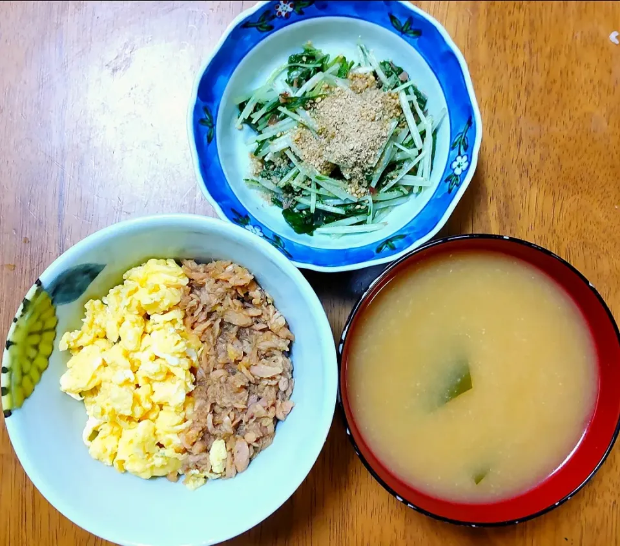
viewer distance to the shredded tuna (meters): 0.349
depth reading for the cloudy miso broth (meters): 0.356
Euclidean distance the cloudy miso broth at (472,376) to the shredded tuna at (234,367) (meters): 0.101
straight-line distance the scrambled egg at (135,371) to point (596,66) (meters): 0.257
3D dist point (379,76) to point (75,30) (meters): 0.148
range to the scrambled egg at (135,371) (meters): 0.341
